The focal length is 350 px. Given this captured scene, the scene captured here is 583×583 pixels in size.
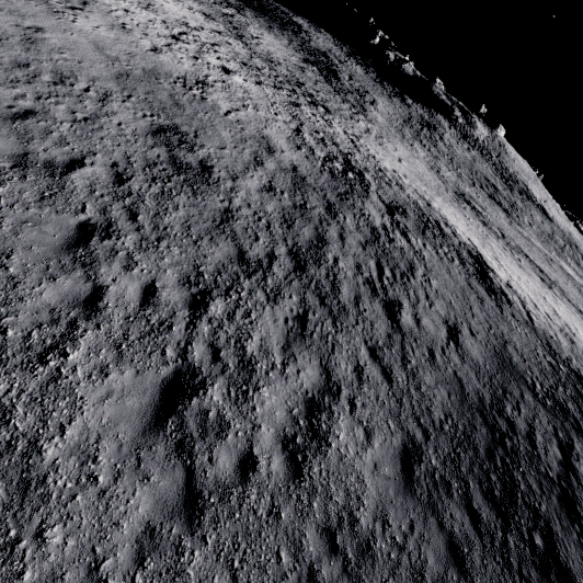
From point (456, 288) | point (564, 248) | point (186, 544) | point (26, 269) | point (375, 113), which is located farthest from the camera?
point (564, 248)

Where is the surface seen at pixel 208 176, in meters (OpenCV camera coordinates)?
(-2.80, -3.87, 11.44)

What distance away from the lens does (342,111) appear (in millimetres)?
35655

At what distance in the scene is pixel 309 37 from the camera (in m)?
57.3

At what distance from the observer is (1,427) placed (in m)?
5.09

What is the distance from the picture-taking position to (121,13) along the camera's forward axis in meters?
15.7

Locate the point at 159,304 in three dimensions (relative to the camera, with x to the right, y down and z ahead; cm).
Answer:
(-294, 26, 767)

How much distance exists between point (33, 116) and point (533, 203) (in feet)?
262

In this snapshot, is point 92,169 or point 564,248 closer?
point 92,169

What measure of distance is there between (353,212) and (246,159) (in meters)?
5.46

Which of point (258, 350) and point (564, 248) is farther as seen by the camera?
point (564, 248)

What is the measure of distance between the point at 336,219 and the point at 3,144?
11058mm

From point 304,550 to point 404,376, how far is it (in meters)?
5.61

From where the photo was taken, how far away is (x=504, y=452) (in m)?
10.8

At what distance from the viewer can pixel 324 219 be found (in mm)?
13995

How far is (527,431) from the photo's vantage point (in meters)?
12.0

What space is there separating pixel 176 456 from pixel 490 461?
866 cm

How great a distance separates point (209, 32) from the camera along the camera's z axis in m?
24.9

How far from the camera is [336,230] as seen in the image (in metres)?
14.0

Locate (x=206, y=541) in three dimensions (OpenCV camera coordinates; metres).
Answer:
(-1.36, 3.95, 5.75)

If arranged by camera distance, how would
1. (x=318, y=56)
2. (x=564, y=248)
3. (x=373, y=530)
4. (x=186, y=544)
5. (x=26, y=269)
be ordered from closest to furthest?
(x=186, y=544)
(x=26, y=269)
(x=373, y=530)
(x=318, y=56)
(x=564, y=248)

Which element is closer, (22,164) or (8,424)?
(8,424)

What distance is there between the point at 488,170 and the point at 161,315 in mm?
72494
